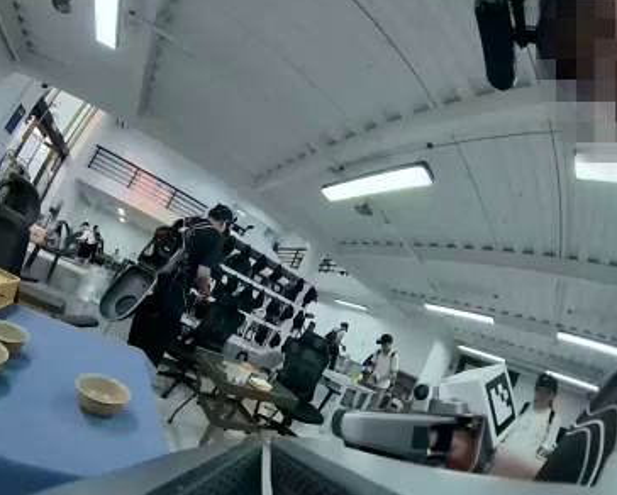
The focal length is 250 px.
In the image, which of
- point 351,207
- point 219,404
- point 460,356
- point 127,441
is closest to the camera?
point 127,441

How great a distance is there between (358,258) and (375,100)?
3.096 metres

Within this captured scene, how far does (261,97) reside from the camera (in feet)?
8.121

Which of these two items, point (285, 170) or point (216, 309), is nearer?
point (216, 309)

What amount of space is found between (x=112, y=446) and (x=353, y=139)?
9.077 ft

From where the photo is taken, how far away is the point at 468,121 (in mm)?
1683

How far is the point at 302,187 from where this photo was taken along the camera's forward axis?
3674mm

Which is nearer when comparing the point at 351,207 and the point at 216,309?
the point at 216,309

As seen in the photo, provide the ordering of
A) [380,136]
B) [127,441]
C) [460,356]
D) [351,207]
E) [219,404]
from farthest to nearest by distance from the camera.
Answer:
[460,356] > [351,207] > [380,136] > [219,404] > [127,441]

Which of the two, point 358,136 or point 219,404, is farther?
point 358,136

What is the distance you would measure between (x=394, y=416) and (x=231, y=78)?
292.5cm

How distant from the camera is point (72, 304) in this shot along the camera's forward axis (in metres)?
2.467

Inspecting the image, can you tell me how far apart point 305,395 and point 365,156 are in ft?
8.318

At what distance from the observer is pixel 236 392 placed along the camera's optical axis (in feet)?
4.123

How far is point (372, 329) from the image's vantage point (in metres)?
5.478

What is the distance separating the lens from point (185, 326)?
8.420 ft

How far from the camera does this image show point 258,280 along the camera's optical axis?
3.480 meters

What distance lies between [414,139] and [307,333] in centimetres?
210.8

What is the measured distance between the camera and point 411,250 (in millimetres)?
3613

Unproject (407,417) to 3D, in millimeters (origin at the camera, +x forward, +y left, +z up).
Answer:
(168, -83, -127)

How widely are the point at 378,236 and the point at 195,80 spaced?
10.619 ft

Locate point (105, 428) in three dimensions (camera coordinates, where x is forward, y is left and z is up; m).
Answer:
(0.310, 0.385, -0.332)

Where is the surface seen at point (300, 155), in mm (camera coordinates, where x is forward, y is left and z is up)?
(3171, 74, 1134)
